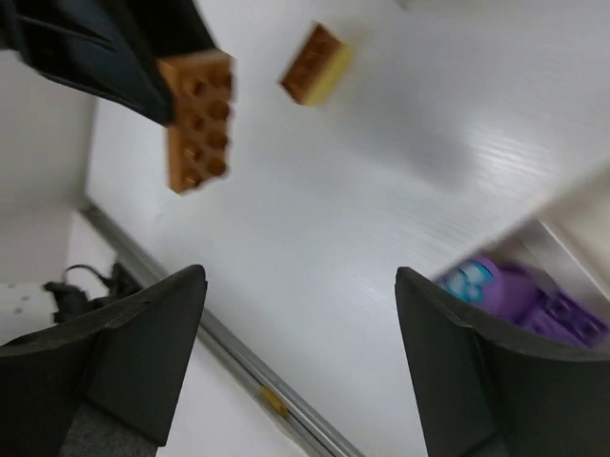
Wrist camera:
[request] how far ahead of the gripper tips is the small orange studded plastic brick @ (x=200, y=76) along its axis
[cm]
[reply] roughly 6.5 centimeters
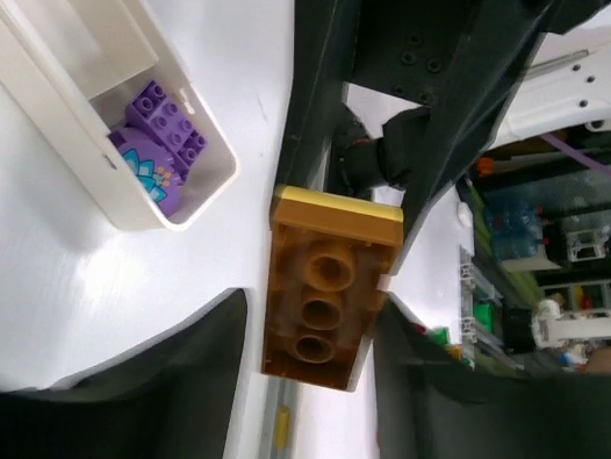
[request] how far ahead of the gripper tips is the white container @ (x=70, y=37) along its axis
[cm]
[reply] roughly 24.2 centimeters
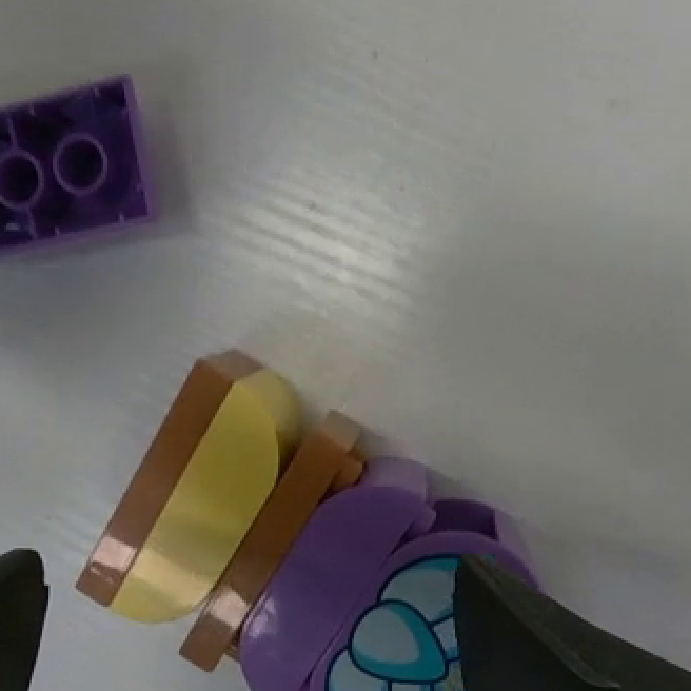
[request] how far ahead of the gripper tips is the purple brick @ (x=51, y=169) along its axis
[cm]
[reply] roughly 9.0 centimeters
